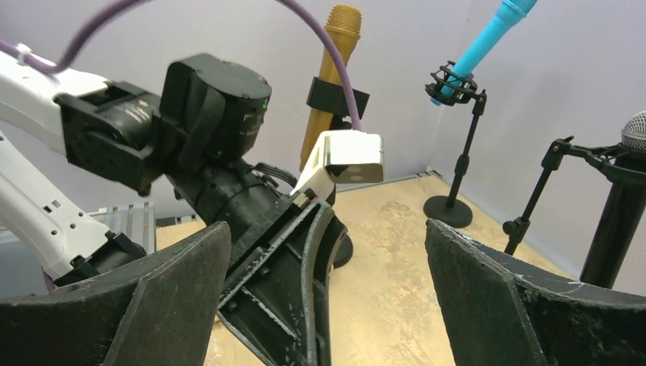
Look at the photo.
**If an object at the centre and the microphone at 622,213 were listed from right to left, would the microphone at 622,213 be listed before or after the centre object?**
Before.

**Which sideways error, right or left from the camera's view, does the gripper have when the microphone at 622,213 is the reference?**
Left.

